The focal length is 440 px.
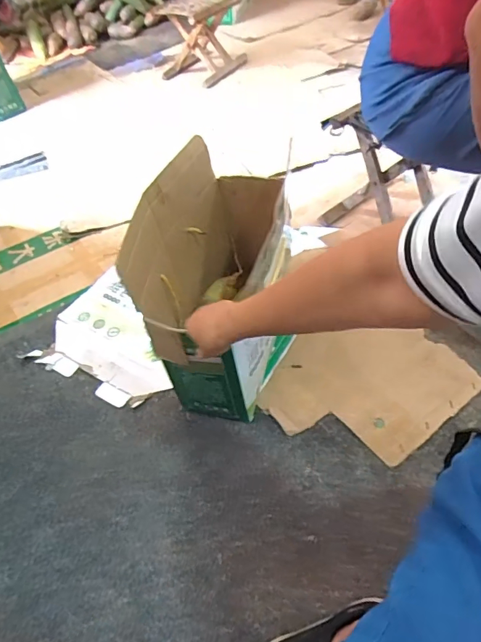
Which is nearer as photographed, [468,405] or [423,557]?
[423,557]

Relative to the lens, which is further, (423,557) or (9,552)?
(9,552)

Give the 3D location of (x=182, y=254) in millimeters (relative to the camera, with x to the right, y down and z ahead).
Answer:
(-104, -119, 794)

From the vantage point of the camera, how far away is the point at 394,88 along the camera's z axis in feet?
2.367

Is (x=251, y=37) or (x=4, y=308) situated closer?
(x=4, y=308)

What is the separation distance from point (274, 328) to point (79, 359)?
594 millimetres

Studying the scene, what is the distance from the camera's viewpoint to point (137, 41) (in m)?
2.084

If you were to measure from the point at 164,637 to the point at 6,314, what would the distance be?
2.481 feet

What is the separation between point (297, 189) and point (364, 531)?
92.0 centimetres

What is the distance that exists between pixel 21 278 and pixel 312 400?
76.9cm

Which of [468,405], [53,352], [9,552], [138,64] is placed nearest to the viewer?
[9,552]

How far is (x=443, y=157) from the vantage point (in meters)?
0.735

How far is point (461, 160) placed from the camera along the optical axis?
0.731 m

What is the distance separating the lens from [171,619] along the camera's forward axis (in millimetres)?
615

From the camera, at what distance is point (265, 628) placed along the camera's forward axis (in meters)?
0.600

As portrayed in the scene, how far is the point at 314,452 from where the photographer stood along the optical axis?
0.752m

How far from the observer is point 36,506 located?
73.1 centimetres

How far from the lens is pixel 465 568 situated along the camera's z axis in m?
0.310

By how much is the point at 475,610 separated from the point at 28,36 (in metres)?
2.524

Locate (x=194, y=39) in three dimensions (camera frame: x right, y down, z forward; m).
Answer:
(-0.176, -1.080, 1.706)

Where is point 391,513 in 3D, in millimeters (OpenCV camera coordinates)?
(229, 292, 677)

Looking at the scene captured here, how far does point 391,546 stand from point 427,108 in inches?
25.69

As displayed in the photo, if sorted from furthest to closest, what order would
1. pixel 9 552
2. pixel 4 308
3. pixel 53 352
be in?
pixel 4 308 > pixel 53 352 > pixel 9 552
